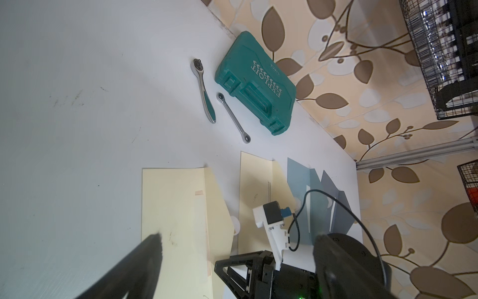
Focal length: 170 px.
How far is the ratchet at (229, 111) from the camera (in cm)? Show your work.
True span ≈ 14.0 cm
Opposite edges: (218, 92), (248, 142)
Apparent span = √((248 - 218)² + (142 - 92)²) = 58 px
Distance = focal length × true span / apparent span = 170 × 14.0 / 58 = 41.0 cm
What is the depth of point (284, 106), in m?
0.483
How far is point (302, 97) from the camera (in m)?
0.666
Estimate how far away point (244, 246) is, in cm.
34.9
